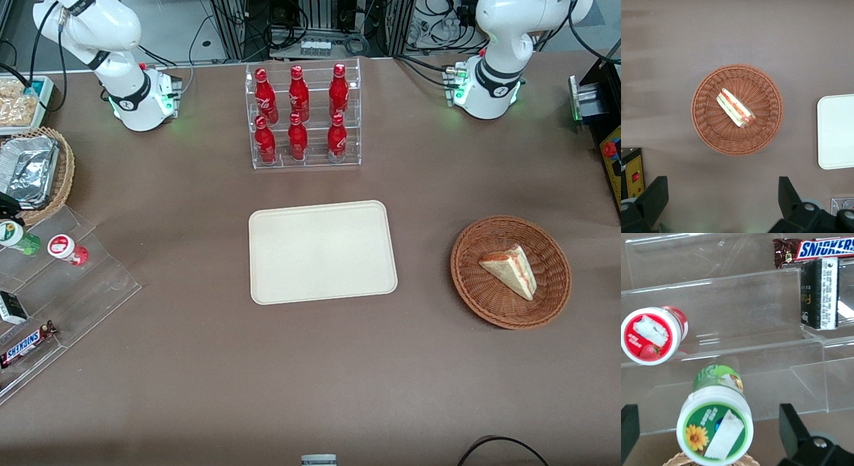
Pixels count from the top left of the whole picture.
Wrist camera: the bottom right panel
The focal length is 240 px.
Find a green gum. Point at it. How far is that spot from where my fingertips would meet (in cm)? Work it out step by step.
Where the fingertips would meet: at (710, 406), depth ≈ 15.5 cm
Green gum: at (715, 422), depth ≈ 16.5 cm
Forward = object depth − fingertip depth = 16.5 − 15.5 = 1.0 cm
Right of the fingertips ≈ 0.3 cm
Down from the fingertips ≈ 1.5 cm
Straight-line distance = √(forward² + right² + down²) = √(1.0² + 0.3² + 1.5²) = 1.8 cm
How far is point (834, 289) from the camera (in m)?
0.247
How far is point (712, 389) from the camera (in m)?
0.176
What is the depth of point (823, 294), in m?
0.248
